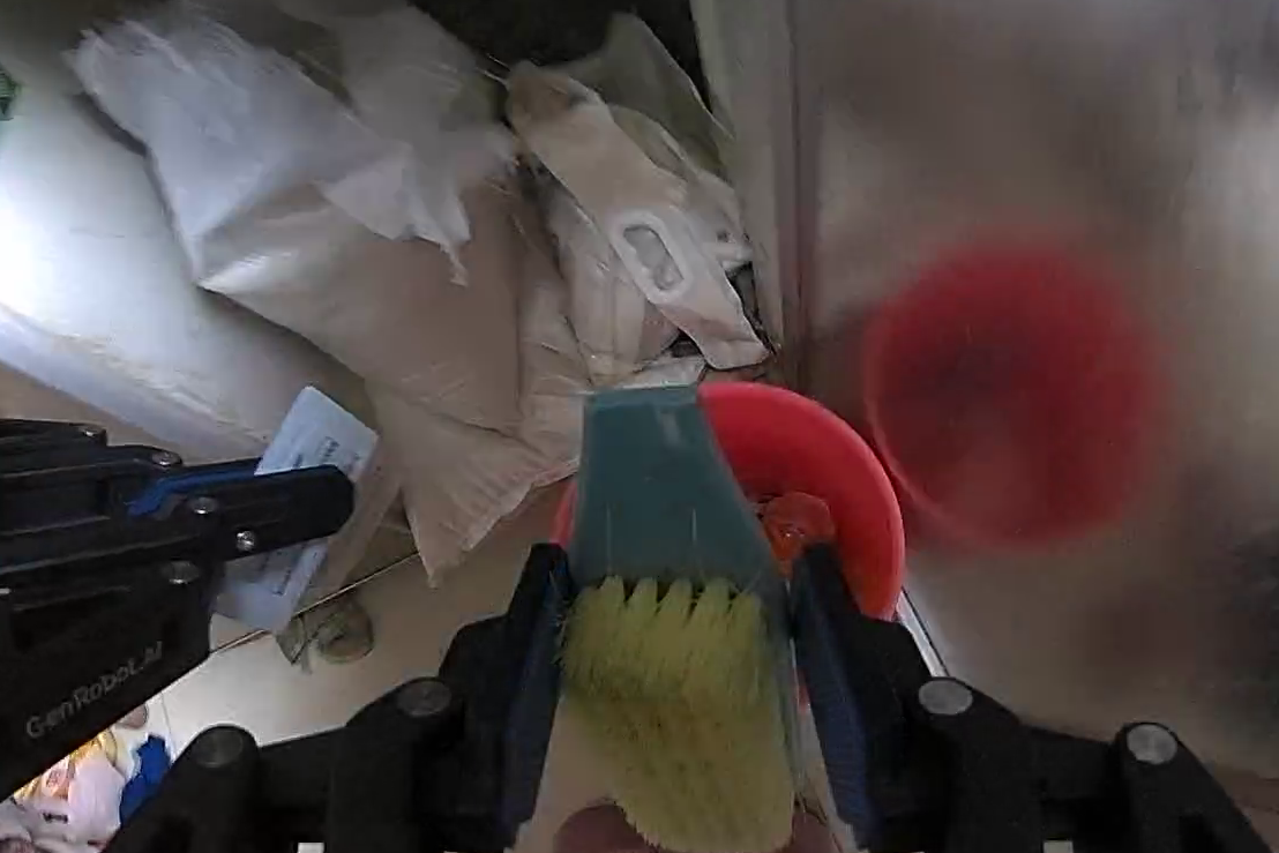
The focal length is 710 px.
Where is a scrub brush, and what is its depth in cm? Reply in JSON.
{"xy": [675, 630], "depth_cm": 9.9}
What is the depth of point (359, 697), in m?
0.67
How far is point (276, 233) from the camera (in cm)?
32.8
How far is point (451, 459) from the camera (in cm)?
56.9
